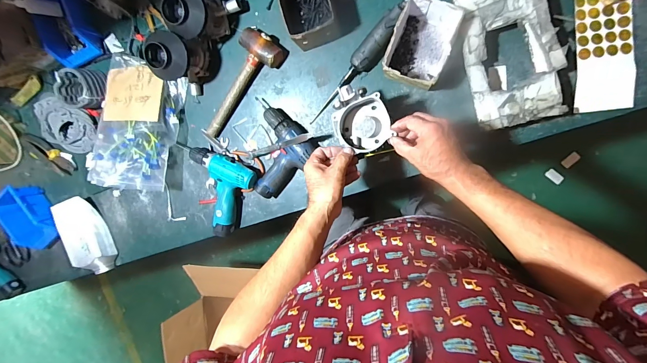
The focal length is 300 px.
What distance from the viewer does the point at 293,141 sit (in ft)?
2.293

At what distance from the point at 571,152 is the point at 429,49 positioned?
0.993 metres

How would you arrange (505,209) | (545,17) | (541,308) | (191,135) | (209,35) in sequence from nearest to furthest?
(541,308) → (505,209) → (545,17) → (209,35) → (191,135)

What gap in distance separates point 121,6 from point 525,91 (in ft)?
3.152

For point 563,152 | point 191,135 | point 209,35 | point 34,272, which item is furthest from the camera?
point 563,152

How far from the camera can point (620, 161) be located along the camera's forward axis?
4.001 ft

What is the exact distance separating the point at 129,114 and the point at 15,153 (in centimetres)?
52.5

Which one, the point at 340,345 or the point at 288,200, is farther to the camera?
the point at 288,200

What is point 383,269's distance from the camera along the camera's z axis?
0.347 meters

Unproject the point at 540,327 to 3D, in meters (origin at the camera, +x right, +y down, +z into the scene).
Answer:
(0.156, 0.105, 0.218)

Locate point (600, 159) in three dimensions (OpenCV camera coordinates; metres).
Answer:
(1.124, -0.088, 1.228)

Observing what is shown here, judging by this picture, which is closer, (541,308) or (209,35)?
(541,308)

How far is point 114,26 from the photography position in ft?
2.717

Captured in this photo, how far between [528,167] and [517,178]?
58mm

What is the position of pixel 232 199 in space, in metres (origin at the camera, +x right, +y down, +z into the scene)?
(-0.233, 0.046, 0.774)

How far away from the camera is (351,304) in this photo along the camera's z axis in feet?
0.907

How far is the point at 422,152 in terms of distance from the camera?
0.471m

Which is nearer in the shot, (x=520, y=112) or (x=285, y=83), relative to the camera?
(x=520, y=112)

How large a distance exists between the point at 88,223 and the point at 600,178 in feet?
6.082

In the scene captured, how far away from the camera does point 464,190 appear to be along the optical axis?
0.436 meters

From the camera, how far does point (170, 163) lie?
0.824 metres

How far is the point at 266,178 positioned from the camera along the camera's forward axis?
2.439 feet

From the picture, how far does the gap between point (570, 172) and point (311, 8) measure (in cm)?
125.5
